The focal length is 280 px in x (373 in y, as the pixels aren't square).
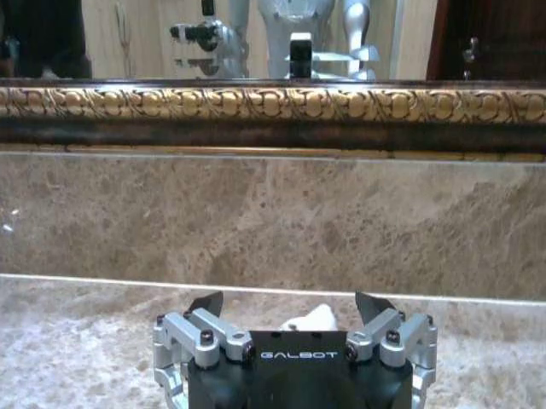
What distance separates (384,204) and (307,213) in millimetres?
79

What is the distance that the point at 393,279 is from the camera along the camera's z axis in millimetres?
306

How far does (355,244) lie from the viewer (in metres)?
0.300

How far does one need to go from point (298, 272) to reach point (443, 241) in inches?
6.10

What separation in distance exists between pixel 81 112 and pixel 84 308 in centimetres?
16.1

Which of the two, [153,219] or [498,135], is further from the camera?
[153,219]

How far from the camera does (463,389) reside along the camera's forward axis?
23.3 cm

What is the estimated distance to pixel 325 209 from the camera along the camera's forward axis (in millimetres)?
293

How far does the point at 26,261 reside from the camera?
34.0cm

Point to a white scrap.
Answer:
(312, 318)

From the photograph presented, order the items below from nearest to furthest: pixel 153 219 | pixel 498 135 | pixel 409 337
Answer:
pixel 409 337 → pixel 498 135 → pixel 153 219

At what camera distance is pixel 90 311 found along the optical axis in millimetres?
307

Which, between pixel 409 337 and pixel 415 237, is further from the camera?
pixel 415 237

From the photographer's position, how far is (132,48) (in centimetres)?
184.4

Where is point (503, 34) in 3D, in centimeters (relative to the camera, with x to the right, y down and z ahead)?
(81.4, -47.3, 98.7)

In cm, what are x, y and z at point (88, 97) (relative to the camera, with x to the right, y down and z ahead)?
(-18.4, -8.3, 27.0)

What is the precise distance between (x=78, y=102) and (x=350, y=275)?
1.020 ft

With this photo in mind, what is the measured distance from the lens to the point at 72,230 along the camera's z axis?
12.69 inches
